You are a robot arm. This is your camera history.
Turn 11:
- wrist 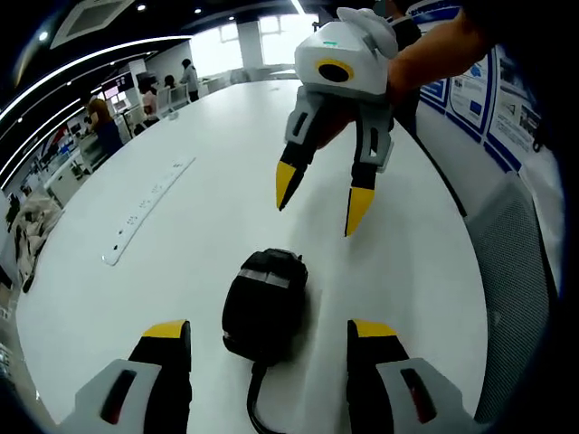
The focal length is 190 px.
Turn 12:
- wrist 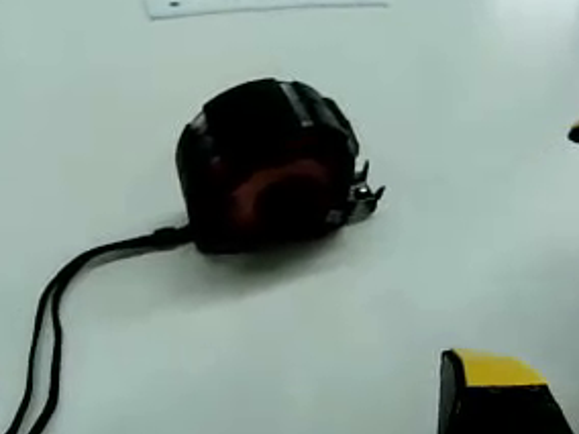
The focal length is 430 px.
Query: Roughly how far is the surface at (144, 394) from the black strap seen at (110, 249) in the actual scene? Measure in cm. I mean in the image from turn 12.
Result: 7.8
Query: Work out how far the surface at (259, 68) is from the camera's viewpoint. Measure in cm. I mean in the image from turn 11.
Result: 343.7
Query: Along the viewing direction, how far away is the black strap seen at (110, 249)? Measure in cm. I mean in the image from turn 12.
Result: 21.2
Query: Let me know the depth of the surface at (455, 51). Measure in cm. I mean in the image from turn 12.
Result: 43.6
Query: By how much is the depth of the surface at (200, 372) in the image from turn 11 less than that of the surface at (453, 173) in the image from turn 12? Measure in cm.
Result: 16.5
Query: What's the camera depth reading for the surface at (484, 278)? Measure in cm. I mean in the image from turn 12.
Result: 24.8
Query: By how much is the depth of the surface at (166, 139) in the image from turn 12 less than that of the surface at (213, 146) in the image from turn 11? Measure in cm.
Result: 15.3
